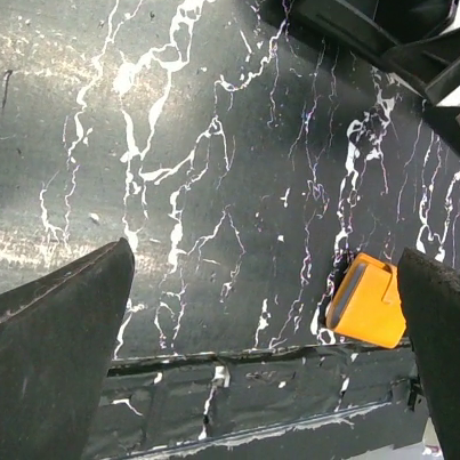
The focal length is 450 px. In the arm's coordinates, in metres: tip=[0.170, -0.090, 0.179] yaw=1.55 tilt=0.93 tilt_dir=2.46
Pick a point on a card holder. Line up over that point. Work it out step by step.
Card holder: pixel (368, 303)
Where the gripper would land: (95, 181)
Offset right in the image ≈ 0.238 m
Offset up in the image ≈ -0.138 m
Image right, in the arm's axes = (cos(yaw), sin(yaw)) = (cos(1.55), sin(1.55)) = (0.021, 1.000)
Image up, in the arm's axes = (-sin(yaw), cos(yaw)) = (-1.000, 0.021)
Move = offset right × image right + offset up × image up = 0.238 × (0.021, 1.000) + (-0.138) × (-1.000, 0.021) = (0.143, 0.235) m
New position = tip + move = (0.170, -0.090) + (0.143, 0.235) = (0.313, 0.145) m
Distance to move = √(0.143² + 0.235²) = 0.275 m
Lined up to begin with (within 0.02 m)? 0.275 ≥ 0.02, so no
